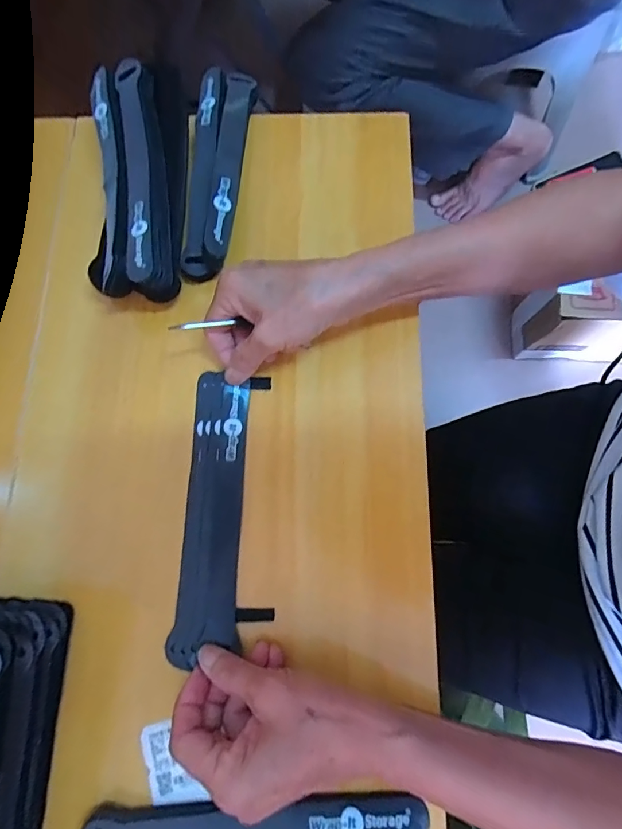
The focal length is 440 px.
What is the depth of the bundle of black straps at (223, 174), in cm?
35.6
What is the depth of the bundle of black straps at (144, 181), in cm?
34.8
